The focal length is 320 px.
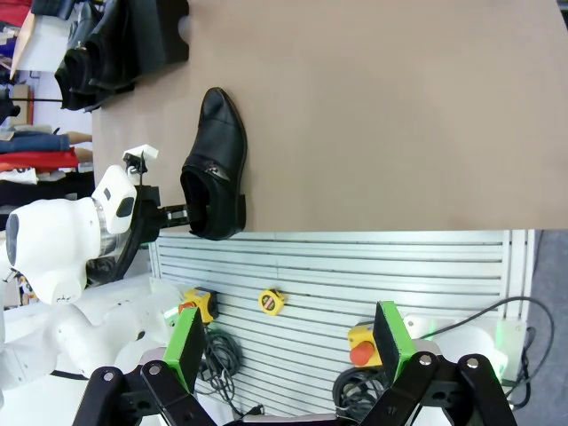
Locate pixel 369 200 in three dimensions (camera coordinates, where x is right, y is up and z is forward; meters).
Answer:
(0.124, 0.027, 0.453)

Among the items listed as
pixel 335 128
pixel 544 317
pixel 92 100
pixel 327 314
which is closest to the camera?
pixel 335 128

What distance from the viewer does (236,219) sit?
55.3 cm

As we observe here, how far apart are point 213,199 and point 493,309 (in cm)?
53.3

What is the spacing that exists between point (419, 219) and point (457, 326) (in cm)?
23.8

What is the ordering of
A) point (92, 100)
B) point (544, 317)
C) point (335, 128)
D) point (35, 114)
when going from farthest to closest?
point (35, 114) > point (544, 317) > point (92, 100) > point (335, 128)

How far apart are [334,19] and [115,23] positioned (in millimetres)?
473

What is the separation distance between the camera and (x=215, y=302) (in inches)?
33.95

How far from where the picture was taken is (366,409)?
0.609 meters

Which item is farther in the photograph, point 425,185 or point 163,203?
point 163,203

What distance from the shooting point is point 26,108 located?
4.048 meters

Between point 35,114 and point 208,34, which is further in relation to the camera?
point 35,114

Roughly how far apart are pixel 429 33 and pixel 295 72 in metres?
0.222

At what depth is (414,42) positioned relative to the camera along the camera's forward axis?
0.377 m

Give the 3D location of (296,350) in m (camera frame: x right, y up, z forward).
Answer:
(0.032, -0.318, 0.739)

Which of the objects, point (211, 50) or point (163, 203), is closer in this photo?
point (211, 50)

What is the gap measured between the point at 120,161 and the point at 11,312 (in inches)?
53.39

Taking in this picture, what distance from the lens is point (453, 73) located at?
1.172 feet

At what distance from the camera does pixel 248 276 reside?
79.0 cm

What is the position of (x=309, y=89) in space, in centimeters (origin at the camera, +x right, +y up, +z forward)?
(4.0, 20.4, 47.9)

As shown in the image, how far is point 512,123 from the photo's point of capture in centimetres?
32.5

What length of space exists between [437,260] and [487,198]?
7.88 inches

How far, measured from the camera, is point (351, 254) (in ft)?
2.064
